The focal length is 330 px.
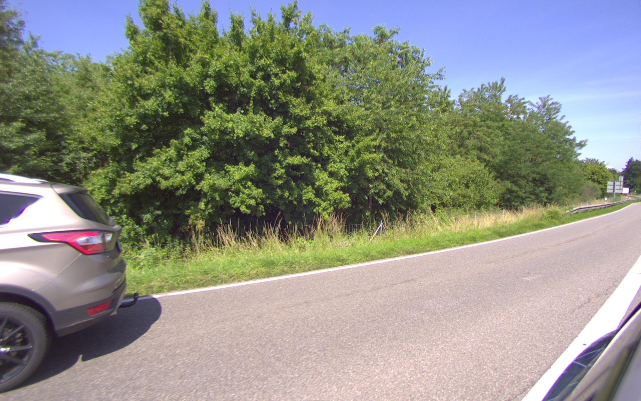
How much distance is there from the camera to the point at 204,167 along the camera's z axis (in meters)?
9.29

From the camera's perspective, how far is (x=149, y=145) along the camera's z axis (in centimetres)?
1091

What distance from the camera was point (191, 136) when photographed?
31.4ft

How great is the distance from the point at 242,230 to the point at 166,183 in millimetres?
4038

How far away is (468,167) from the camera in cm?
3309

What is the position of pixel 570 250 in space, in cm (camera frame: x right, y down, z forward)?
(705, 142, 918)

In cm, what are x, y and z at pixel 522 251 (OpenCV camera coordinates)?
(556, 142, 890)

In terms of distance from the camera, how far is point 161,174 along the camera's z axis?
959 cm

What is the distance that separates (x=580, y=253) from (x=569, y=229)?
6806 millimetres

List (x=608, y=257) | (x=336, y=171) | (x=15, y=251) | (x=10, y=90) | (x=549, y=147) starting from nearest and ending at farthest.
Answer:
(x=15, y=251), (x=608, y=257), (x=10, y=90), (x=336, y=171), (x=549, y=147)

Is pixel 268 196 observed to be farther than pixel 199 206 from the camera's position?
Yes

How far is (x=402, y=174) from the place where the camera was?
16009mm

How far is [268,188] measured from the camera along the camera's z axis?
35.6ft

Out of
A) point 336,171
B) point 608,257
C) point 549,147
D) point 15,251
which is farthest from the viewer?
point 549,147

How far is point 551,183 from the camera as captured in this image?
36802 millimetres

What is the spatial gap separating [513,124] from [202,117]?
137ft

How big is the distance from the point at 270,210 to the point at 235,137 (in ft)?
15.4

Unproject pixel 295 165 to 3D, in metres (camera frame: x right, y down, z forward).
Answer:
(-0.71, -1.03, 11.52)

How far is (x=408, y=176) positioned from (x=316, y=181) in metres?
6.28

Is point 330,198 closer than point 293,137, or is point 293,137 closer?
point 293,137

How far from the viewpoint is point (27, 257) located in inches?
104

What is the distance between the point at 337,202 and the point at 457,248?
4.46 meters
